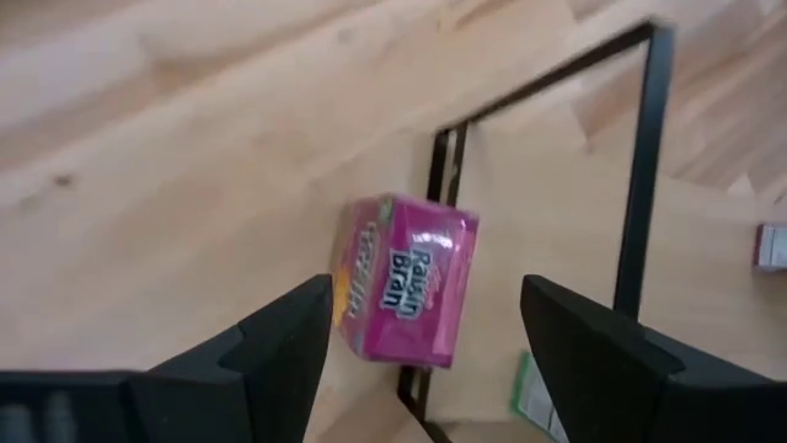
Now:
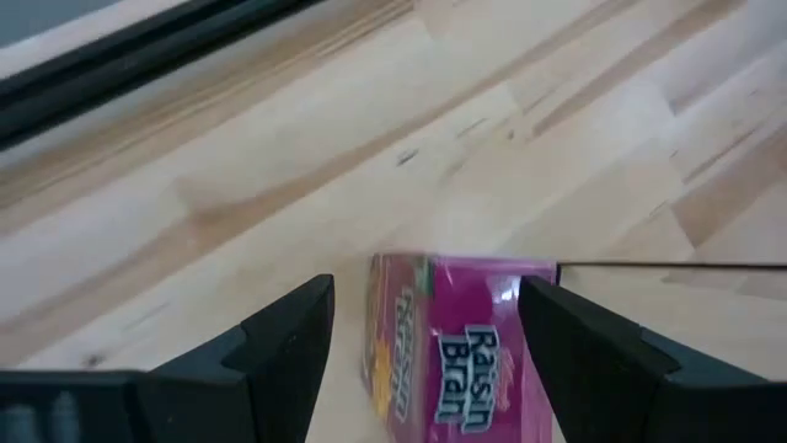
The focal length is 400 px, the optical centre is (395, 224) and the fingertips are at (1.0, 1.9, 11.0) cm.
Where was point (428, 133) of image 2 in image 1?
[366, 15]
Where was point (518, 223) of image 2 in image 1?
[440, 101]
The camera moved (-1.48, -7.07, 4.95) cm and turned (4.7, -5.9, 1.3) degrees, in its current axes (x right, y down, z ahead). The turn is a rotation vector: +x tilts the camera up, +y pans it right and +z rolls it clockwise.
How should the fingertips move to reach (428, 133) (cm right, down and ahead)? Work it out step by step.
Same point in image 1: (366, 15)
Lens distortion: small
Corrected for the turn = (366, 15) rotated by (-4.7, 5.9, -1.3) degrees = (403, 56)
Disparity in y = 56 − 133 = -77 px
Pixels from centre = 56 − 224 = -168 px
Depth = (focal length × move down − pixels from centre × move ahead) / disparity = (400 × (-7.07) − (-168) × 4.95) / (-77) = (-2828 − (-831.6)) / (-77) = -1996.4 / (-77) = 25.9 cm
Right of the camera = (x − centre x) × depth / focal length = (428 − 395) × 25.9 / 400 = 2.1 cm
Down from the camera = (y − centre y) × depth / focal length = (133 − 224) × 25.9 / 400 = -5.9 cm
From the fingertips = (right, down, depth) − fingertips = (2.1, -5.9, 25.9) − (1.0, 1.9, 11.0) = (1.1, -7.8, 14.9) cm
Would the fingertips close on that exact spot? no
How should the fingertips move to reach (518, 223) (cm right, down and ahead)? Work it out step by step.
Same point in image 1: (440, 101)
Lens distortion: small
Corrected for the turn = (440, 101) rotated by (-4.7, 5.9, -1.3) degrees = (478, 133)
Disparity in y = 133 − 223 = -90 px
Pixels from centre = 133 − 224 = -91 px
Depth = (focal length × move down − pixels from centre × move ahead) / disparity = (400 × (-7.07) − (-91) × 4.95) / (-90) = (-2828 − (-450.45)) / (-90) = -2377.55 / (-90) = 26.4 cm
Right of the camera = (x − centre x) × depth / focal length = (518 − 395) × 26.4 / 400 = 8.1 cm
Down from the camera = (y − centre y) × depth / focal length = (223 − 224) × 26.4 / 400 = -0.1 cm
From the fingertips = (right, down, depth) − fingertips = (8.1, -0.1, 26.4) − (1.0, 1.9, 11.0) = (7.1, -2.0, 15.4) cm
Would the fingertips close on that exact spot? no
